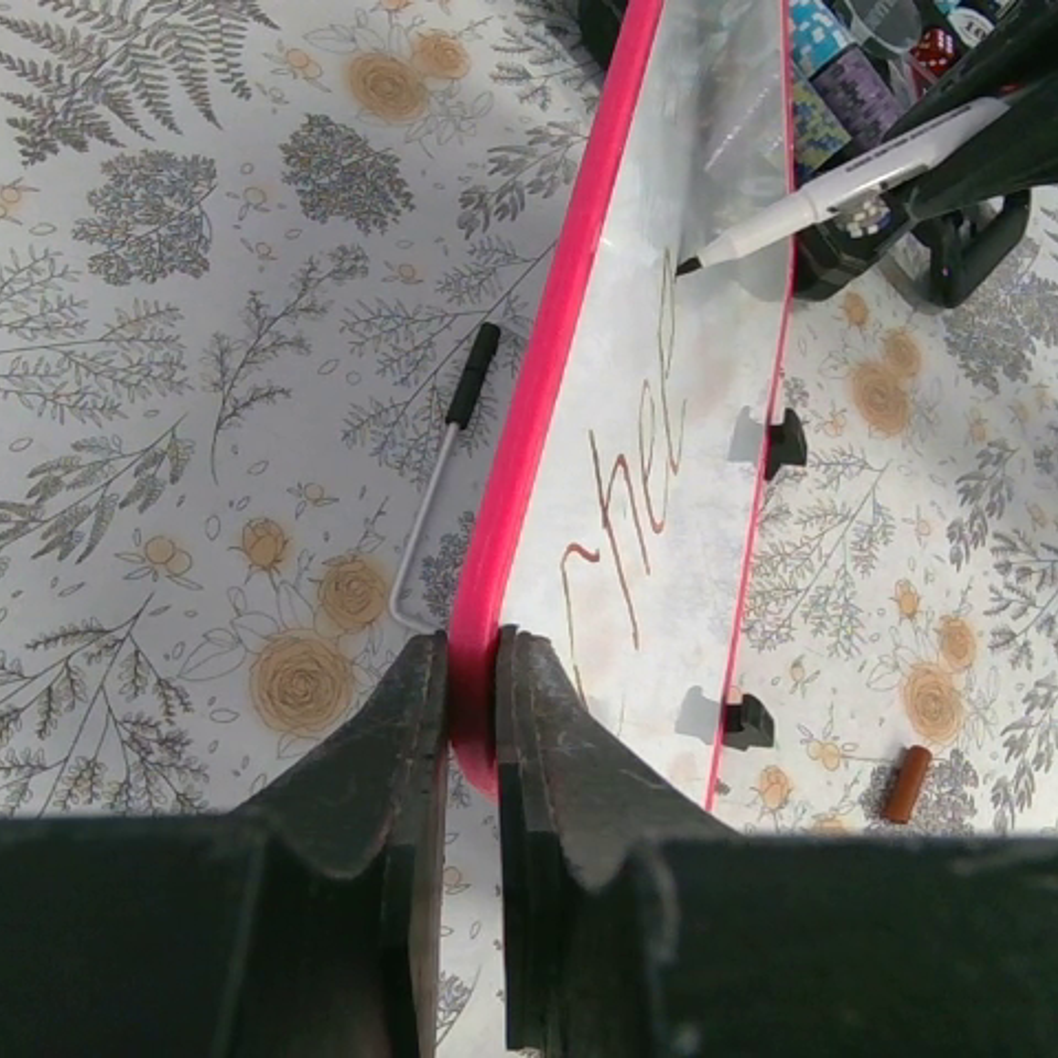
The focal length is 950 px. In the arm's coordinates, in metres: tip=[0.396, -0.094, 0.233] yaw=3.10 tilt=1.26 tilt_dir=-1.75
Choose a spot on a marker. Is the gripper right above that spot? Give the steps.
Marker: at (931, 142)
Going straight down, the gripper lands at: (252, 786)
Gap right in the picture ≈ 0.107 m
Gap up in the picture ≈ 0.130 m
Picture right, in the arm's axes = (cos(yaw), sin(yaw)) = (cos(3.10), sin(3.10)) = (-0.999, 0.042)
Picture up, in the arm's axes = (-sin(yaw), cos(yaw)) = (-0.042, -0.999)
Move = gap right * picture right + gap up * picture up = 0.107 * (-0.999, 0.042) + 0.130 * (-0.042, -0.999) = (-0.112, -0.125) m
New position = tip + move = (0.396, -0.094) + (-0.112, -0.125) = (0.284, -0.219) m
Distance to move = sqrt((-0.112)^2 + (-0.125)^2) = 0.168 m
Lined up (within 0.02 m)? 0.168 >= 0.02, so no
